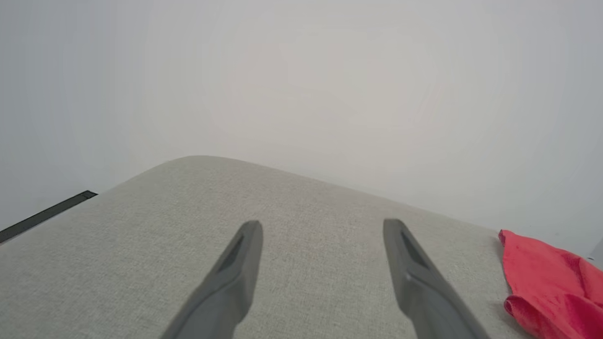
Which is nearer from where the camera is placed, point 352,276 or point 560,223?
point 352,276

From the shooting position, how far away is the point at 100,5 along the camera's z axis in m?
0.593

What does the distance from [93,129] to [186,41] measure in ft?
1.054

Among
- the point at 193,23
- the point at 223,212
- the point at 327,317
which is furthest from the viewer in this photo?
the point at 193,23

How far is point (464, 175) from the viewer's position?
60.7 centimetres

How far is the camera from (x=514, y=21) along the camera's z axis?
0.478 m

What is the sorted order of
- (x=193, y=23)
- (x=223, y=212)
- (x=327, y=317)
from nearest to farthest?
(x=327, y=317), (x=223, y=212), (x=193, y=23)

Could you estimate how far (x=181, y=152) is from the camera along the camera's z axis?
2.312 feet

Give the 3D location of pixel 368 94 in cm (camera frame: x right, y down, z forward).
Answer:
(12.8, -14.3, 57.4)

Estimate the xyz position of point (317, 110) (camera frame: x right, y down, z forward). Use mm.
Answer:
(32, -117, 606)

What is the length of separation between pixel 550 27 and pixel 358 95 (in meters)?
0.338

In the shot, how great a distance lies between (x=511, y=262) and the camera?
323mm

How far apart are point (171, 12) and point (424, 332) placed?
664 mm

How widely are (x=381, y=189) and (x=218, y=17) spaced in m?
0.463

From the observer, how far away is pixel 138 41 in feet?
2.016

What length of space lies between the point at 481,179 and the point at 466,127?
12.3 centimetres

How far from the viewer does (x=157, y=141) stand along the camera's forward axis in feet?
2.316

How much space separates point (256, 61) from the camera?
587 millimetres

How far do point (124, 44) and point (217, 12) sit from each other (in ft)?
0.676

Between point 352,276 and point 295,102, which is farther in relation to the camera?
point 295,102

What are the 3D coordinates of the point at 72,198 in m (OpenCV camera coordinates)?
(-0.587, 0.074, 0.810)

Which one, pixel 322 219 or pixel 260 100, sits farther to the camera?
pixel 260 100

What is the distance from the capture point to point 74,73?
0.665m
